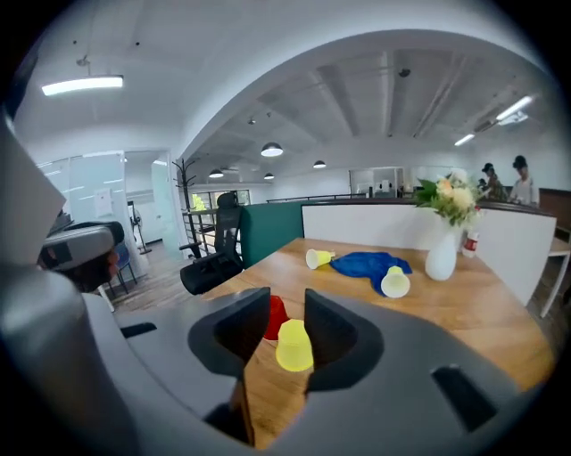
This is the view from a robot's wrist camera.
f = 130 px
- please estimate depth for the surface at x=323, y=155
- 520.9 centimeters
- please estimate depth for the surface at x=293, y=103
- 262.5 centimeters
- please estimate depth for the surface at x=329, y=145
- 497.7 centimeters
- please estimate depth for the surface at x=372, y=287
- 33.8 centimeters
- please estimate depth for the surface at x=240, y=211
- 114.3 centimeters
